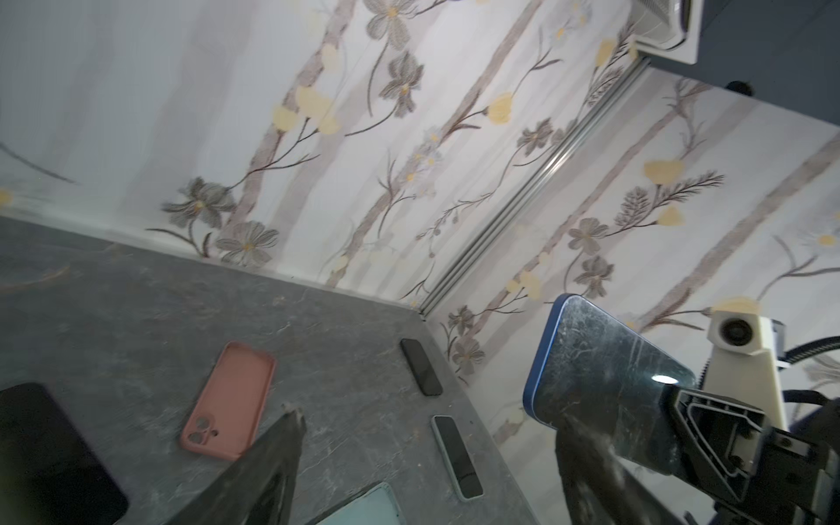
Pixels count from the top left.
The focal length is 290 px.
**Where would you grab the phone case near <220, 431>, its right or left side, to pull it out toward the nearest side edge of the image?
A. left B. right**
A

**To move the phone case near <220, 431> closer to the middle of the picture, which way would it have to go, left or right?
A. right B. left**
A

